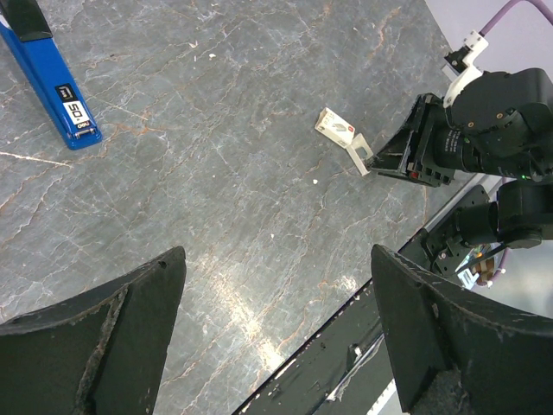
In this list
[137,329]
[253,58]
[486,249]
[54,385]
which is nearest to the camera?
[54,385]

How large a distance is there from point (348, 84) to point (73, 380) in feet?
1.715

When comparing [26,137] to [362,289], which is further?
[362,289]

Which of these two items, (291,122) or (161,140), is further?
(291,122)

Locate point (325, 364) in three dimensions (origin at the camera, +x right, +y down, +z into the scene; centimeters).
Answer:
(5.1, 18.4, 39.7)

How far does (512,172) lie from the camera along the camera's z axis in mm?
335

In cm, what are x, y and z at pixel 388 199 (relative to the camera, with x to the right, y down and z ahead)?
(15.9, -1.4, 50.4)

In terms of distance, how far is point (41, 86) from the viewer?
298 millimetres

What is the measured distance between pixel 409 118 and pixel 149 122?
302mm

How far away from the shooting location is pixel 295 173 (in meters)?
0.437

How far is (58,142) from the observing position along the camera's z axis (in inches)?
12.59

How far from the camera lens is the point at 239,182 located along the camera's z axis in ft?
1.306

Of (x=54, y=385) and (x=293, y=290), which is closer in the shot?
(x=54, y=385)

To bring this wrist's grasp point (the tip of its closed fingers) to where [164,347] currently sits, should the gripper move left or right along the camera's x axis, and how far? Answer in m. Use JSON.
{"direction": "left", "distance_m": 0.041}

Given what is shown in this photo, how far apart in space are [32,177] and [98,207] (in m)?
0.060

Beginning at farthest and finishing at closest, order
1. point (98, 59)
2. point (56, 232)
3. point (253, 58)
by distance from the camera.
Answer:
1. point (253, 58)
2. point (98, 59)
3. point (56, 232)

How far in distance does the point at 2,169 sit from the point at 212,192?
0.190 m

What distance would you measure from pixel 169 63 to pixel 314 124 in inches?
7.87

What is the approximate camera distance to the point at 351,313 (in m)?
0.429

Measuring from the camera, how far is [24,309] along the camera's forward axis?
11.12 inches

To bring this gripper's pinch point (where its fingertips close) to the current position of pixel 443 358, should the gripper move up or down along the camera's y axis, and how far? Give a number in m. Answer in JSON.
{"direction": "down", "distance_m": 0.018}

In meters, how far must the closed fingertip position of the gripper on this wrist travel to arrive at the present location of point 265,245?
0.249

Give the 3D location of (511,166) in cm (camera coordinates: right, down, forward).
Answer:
(22.7, -4.1, 33.1)

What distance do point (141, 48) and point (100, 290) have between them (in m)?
0.363

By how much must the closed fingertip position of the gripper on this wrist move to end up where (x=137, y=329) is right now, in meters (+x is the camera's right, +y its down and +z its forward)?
(-0.041, 0.016, -0.049)

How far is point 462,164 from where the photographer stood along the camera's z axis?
0.371m

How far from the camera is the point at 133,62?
0.370 m
